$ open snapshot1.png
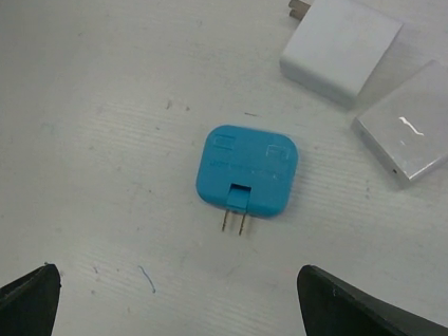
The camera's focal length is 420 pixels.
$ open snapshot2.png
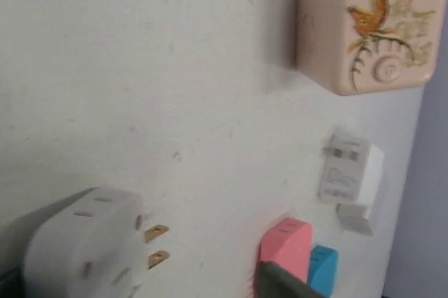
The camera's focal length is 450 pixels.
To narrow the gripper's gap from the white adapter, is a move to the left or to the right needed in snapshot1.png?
right
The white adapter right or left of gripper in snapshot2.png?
left
